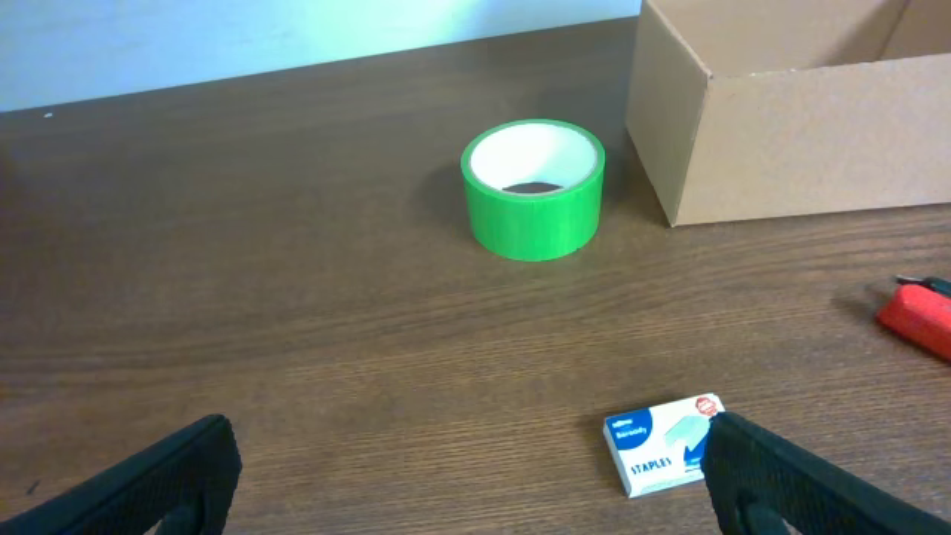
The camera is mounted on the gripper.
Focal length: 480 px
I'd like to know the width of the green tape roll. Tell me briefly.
The true width of the green tape roll is 8.1 cm.
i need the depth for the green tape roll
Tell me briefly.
Looking through the camera, the green tape roll is about 28.9 cm away.
